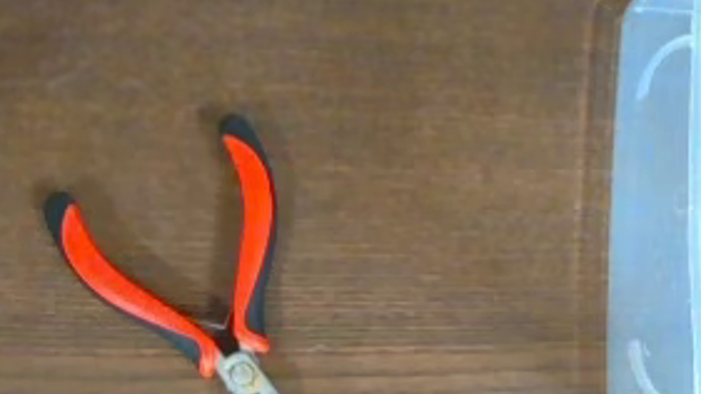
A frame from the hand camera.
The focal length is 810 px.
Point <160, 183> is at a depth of 11 inches.
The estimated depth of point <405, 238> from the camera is 11 inches.
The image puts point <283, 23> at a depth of 12 inches.
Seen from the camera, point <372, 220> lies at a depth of 11 inches.
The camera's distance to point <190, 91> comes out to 12 inches.
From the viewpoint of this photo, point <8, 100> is 12 inches away.
